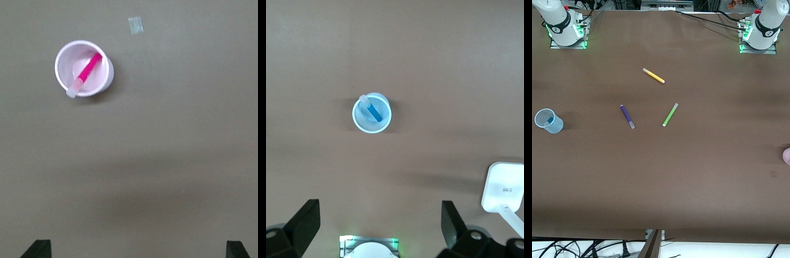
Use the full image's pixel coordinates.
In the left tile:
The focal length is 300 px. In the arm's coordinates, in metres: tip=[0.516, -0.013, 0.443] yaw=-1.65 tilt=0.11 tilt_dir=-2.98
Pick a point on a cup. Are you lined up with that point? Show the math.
Cup: at (107, 78)
Going straight down, the gripper lands at: (148, 123)
Offset right in the image ~ -0.069 m
Offset up in the image ~ 0.091 m
Image right, in the arm's axes = (cos(yaw), sin(yaw)) = (cos(-1.65), sin(-1.65)) = (-0.079, -0.997)
Image up, in the arm's axes = (-sin(yaw), cos(yaw)) = (0.997, -0.079)
Move = offset right * image right + offset up * image up = -0.069 * (-0.079, -0.997) + 0.091 * (0.997, -0.079) = (0.096, 0.062) m
New position = tip + move = (0.516, -0.013) + (0.096, 0.062) = (0.612, 0.049) m
Length of the move = sqrt(0.096**2 + 0.062**2) = 0.114 m
Lined up (within 0.02 m)? 0.114 >= 0.02, so no
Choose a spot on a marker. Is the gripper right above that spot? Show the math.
Marker: at (89, 69)
Going straight down, the gripper lands at: (148, 123)
Offset right in the image ~ -0.104 m
Offset up in the image ~ 0.108 m
Image right, in the arm's axes = (cos(yaw), sin(yaw)) = (cos(-1.65), sin(-1.65)) = (-0.079, -0.997)
Image up, in the arm's axes = (-sin(yaw), cos(yaw)) = (0.997, -0.079)
Move = offset right * image right + offset up * image up = -0.104 * (-0.079, -0.997) + 0.108 * (0.997, -0.079) = (0.116, 0.095) m
New position = tip + move = (0.516, -0.013) + (0.116, 0.095) = (0.632, 0.082) m
Length of the move = sqrt(0.116**2 + 0.095**2) = 0.150 m
Lined up (within 0.02 m)? 0.150 >= 0.02, so no
